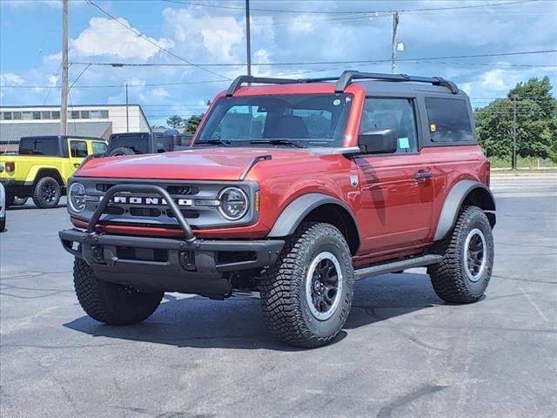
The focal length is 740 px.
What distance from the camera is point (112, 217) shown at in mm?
5359

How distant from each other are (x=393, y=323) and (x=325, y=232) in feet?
4.31

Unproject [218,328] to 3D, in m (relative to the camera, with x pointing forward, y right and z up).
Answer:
(6.16, -0.50, -0.99)

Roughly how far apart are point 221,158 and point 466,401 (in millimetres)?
2399

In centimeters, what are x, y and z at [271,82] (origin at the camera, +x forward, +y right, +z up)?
(722, -6, 123)

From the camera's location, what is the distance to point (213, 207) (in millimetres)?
4953

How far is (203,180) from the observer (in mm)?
4965

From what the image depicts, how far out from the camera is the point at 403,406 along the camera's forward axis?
4211mm

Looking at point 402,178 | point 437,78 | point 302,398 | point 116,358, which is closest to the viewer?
point 302,398

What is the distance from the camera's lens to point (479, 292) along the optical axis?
7129mm

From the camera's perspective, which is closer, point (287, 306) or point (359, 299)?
point (287, 306)

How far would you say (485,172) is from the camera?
24.9 feet

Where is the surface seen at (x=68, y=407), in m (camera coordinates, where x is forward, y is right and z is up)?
(4.33, -1.22, -1.15)

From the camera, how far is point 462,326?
6.14 m

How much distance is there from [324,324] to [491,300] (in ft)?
8.50

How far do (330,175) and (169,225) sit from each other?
1.29 metres

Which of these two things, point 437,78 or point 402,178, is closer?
point 402,178

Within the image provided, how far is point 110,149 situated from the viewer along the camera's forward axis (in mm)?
21344

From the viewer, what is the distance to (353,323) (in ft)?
20.6

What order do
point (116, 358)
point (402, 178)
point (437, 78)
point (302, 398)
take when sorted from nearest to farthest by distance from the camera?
point (302, 398) < point (116, 358) < point (402, 178) < point (437, 78)

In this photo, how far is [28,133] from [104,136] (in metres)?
7.26

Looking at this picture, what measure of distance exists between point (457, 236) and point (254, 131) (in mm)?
2145

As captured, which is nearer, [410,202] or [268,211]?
[268,211]
